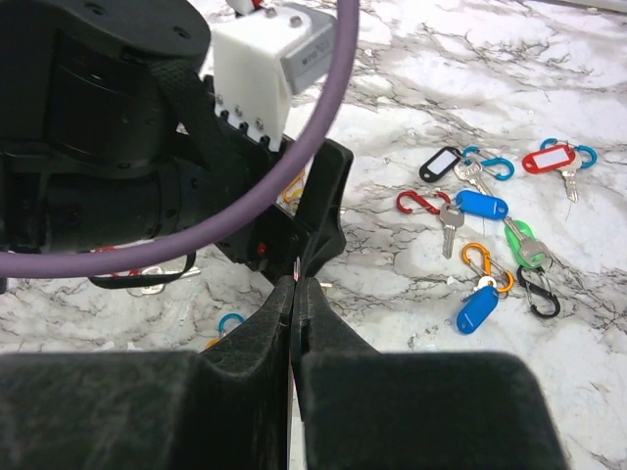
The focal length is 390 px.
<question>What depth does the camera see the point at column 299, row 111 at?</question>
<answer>41.4 cm</answer>
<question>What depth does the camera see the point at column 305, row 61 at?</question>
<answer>19.3 cm</answer>
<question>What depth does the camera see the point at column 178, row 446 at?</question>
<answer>3.0 cm</answer>
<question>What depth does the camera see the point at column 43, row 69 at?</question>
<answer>11.7 cm</answer>
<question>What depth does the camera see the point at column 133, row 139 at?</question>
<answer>14.1 cm</answer>
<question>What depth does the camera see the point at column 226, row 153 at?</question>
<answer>18.0 cm</answer>
